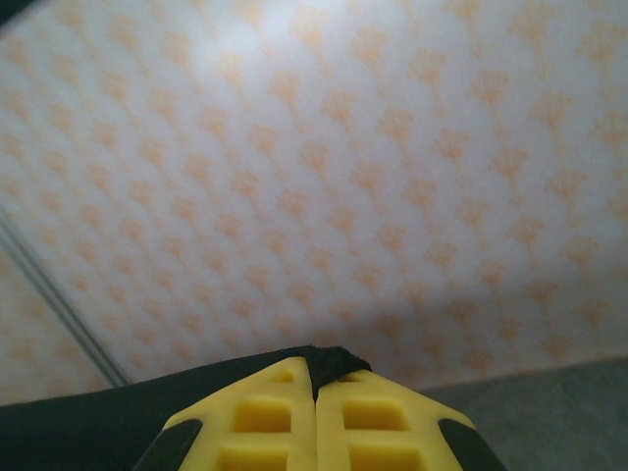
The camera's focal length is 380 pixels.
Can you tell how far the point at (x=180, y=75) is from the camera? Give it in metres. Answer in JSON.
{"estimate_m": 0.638}
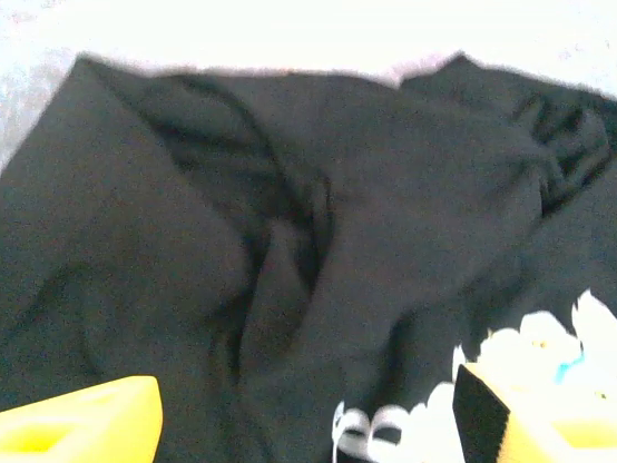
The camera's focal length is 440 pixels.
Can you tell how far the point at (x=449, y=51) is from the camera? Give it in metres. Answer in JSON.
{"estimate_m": 0.320}
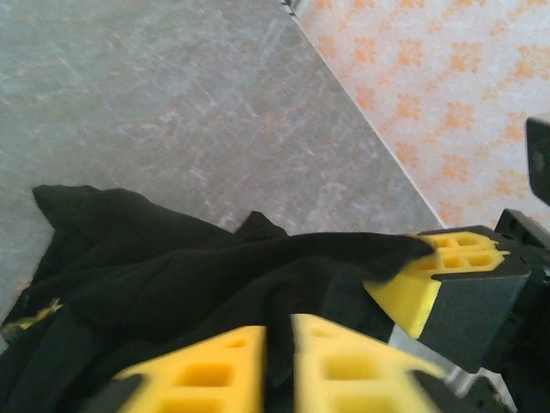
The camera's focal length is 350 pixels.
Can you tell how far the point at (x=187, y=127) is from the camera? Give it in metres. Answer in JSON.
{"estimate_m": 0.448}
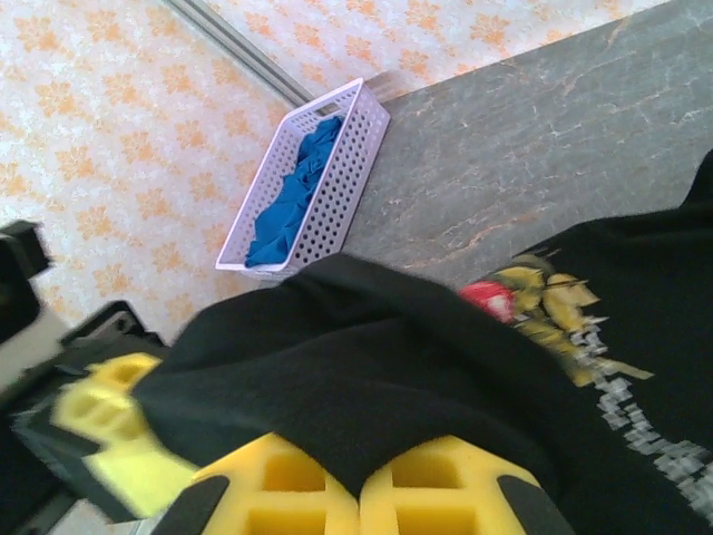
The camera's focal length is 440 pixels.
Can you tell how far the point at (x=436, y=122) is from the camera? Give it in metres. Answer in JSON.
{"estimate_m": 0.638}
